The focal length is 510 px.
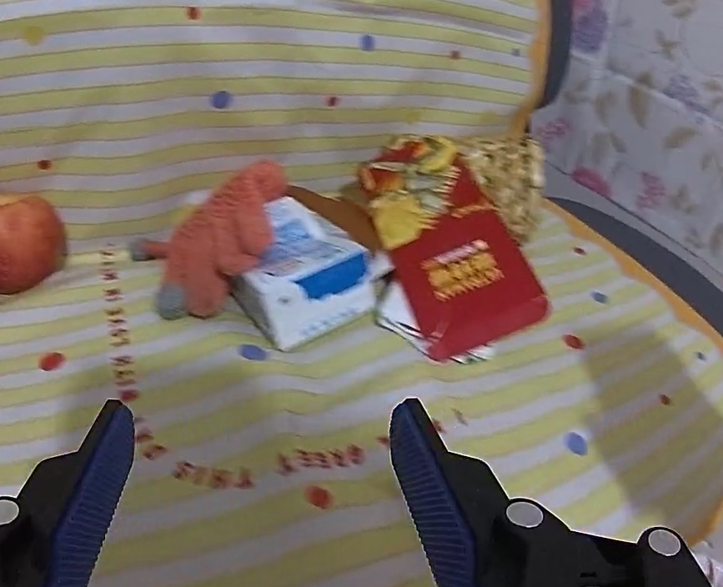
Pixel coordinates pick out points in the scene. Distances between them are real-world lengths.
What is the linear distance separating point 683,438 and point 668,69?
54.3 cm

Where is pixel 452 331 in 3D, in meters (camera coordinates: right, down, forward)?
(0.053, 0.022, 0.293)

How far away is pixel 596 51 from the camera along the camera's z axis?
2.149 feet

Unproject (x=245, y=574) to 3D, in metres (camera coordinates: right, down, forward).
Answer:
(-0.040, 0.109, 0.174)

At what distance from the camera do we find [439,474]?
3.64 inches

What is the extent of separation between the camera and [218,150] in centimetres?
37.9

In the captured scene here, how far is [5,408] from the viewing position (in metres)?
0.217

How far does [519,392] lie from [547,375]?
0.032 metres

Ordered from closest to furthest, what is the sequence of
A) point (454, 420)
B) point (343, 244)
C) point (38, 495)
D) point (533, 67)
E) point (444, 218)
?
1. point (38, 495)
2. point (454, 420)
3. point (343, 244)
4. point (444, 218)
5. point (533, 67)

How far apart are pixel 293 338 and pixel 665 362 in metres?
0.276

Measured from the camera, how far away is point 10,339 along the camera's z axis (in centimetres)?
25.7

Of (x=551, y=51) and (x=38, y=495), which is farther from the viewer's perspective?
(x=551, y=51)

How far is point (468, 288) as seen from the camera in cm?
30.6

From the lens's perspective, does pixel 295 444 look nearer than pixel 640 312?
Yes

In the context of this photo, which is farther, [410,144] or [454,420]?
[410,144]

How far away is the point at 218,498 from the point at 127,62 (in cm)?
28.2

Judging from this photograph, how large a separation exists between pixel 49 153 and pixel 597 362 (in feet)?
1.346

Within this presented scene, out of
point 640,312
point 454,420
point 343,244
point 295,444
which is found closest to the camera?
point 295,444

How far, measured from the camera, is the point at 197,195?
0.392 m

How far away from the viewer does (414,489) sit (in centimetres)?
10.3

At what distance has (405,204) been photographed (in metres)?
0.368

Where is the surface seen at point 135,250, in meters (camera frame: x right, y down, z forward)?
(-0.171, -0.033, 0.365)

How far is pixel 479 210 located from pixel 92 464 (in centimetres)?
30.4
